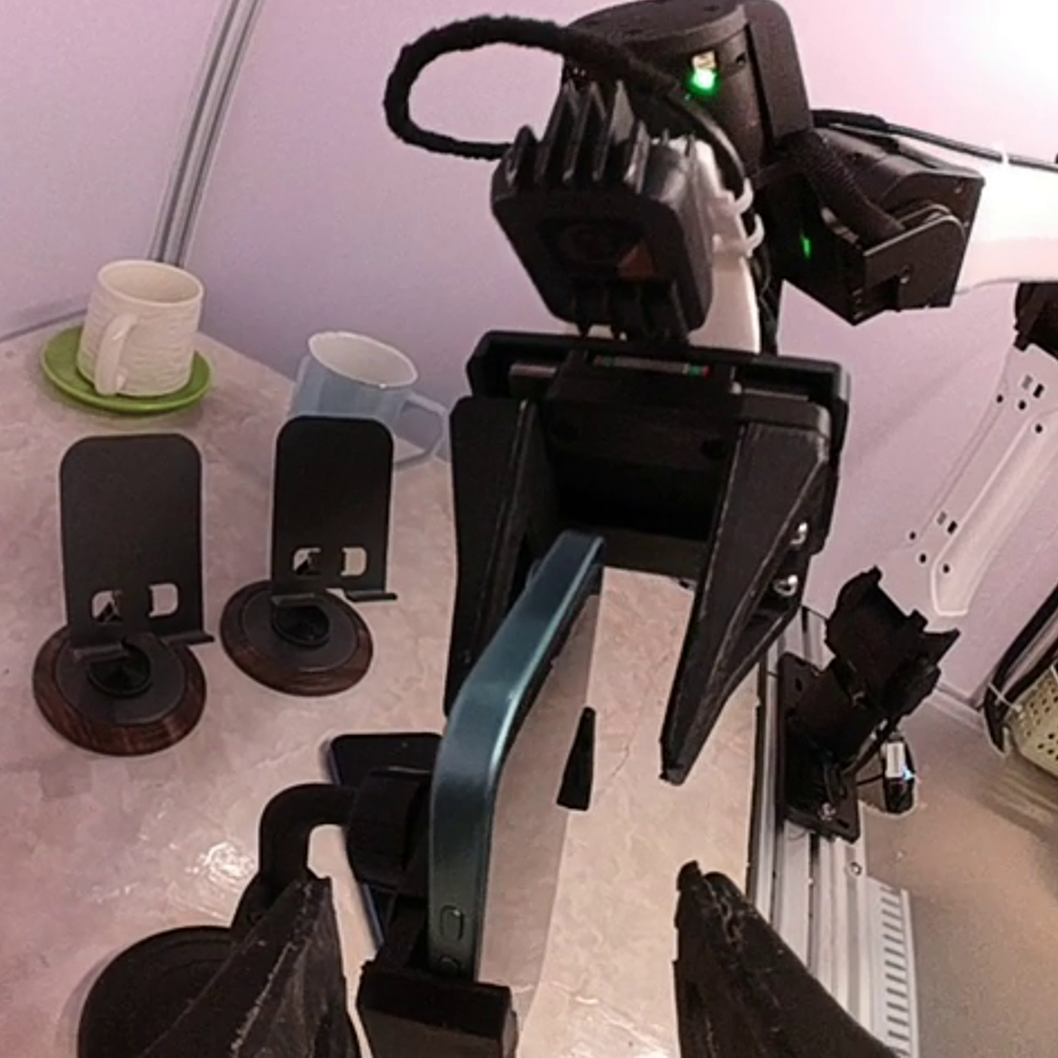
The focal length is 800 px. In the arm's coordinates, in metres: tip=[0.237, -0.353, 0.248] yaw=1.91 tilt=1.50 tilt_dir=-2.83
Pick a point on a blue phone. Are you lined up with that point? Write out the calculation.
Blue phone: pixel (499, 821)
Where the gripper would land, going straight down: (506, 915)
Offset right in the picture ≈ -0.006 m
Offset up in the picture ≈ 0.004 m
Picture right, in the arm's axes = (cos(yaw), sin(yaw)) = (cos(1.91), sin(1.91)) = (-0.333, 0.943)
Picture up, in the arm's axes = (-sin(yaw), cos(yaw)) = (-0.943, -0.333)
Move = offset right × picture right + offset up × picture up = -0.006 × (-0.333, 0.943) + 0.004 × (-0.943, -0.333) = (-0.002, -0.007) m
Goal = tip + move = (0.237, -0.353) + (-0.002, -0.007) = (0.235, -0.360) m
Length of the move = √((-0.002)² + (-0.007)²) = 0.007 m
Lined up (within 0.02 m)? 0.007 < 0.02, so yes
